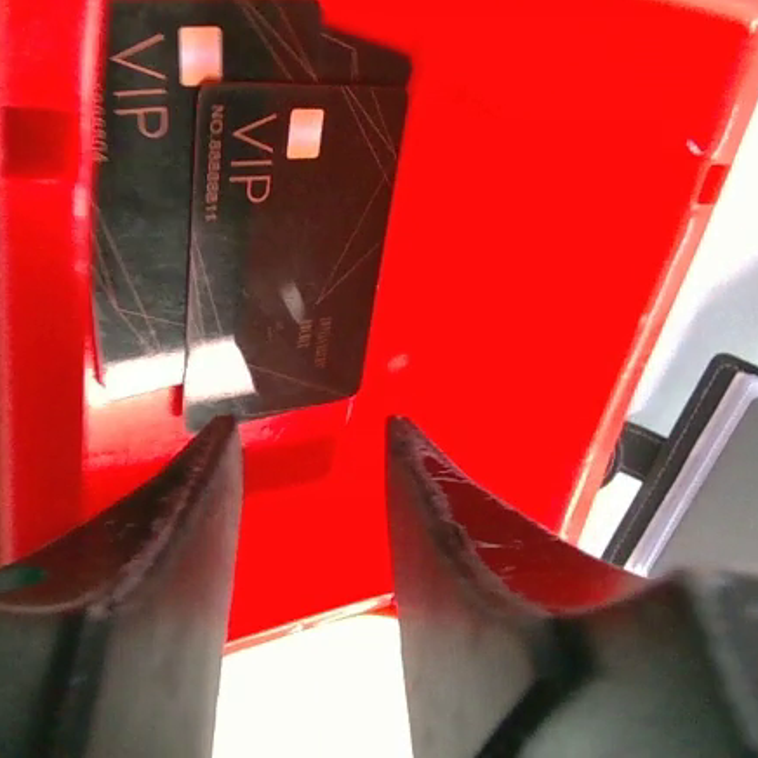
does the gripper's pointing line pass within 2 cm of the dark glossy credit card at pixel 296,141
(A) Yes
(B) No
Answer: B
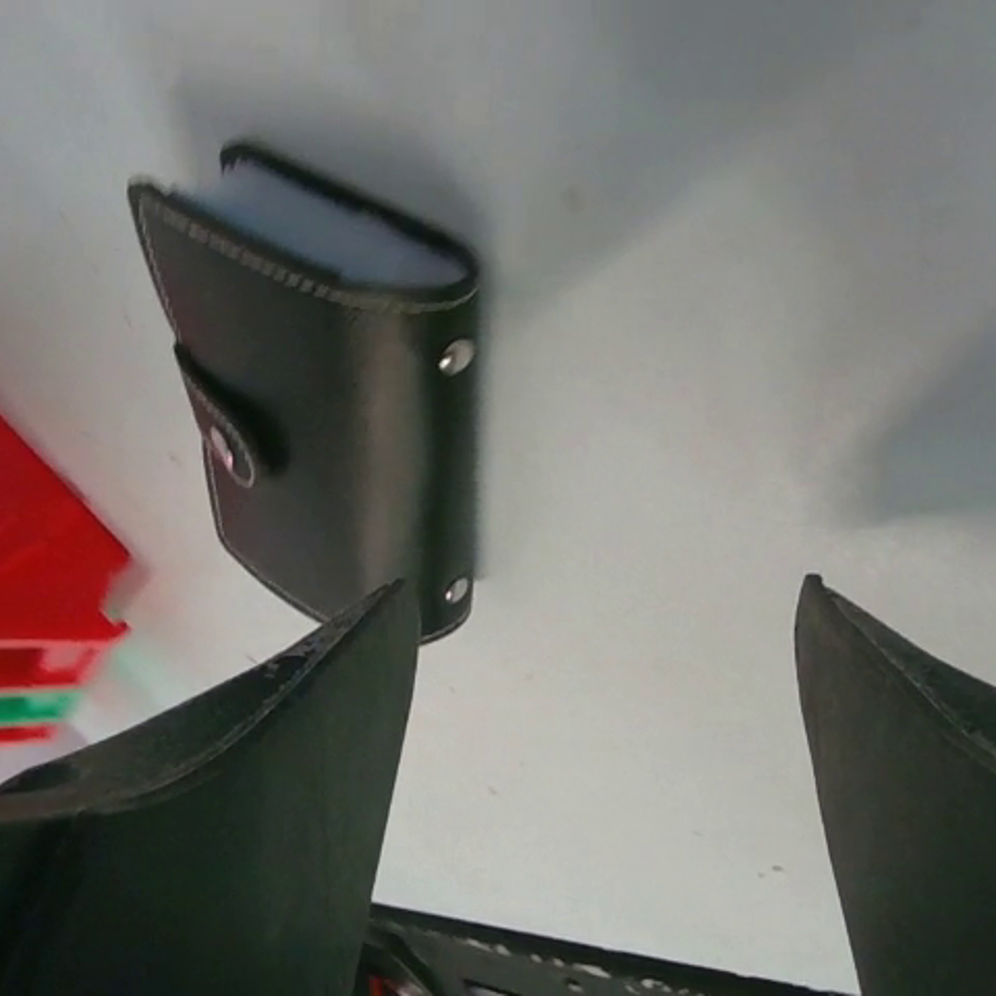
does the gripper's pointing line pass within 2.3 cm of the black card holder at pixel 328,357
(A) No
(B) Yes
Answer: A
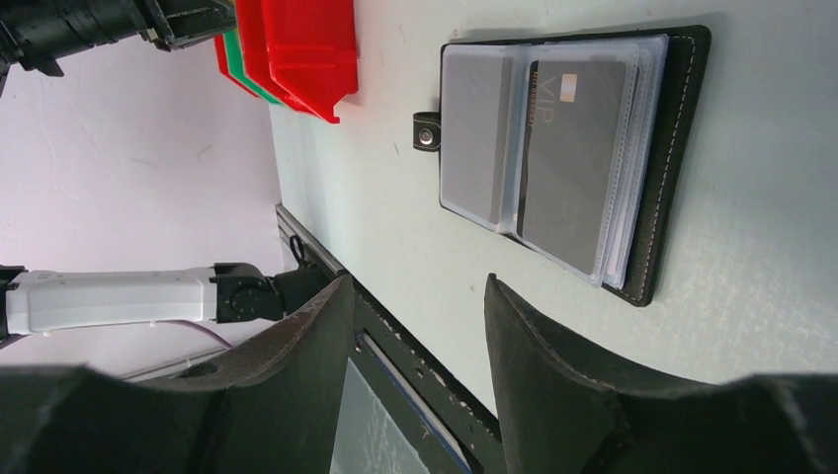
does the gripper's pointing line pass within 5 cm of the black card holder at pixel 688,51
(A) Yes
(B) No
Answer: B
